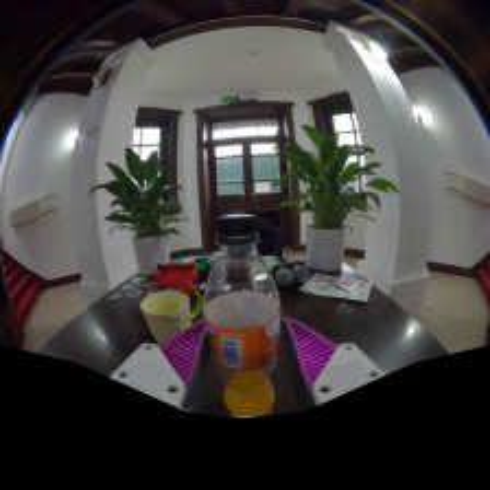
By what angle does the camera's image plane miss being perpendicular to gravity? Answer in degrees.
78°

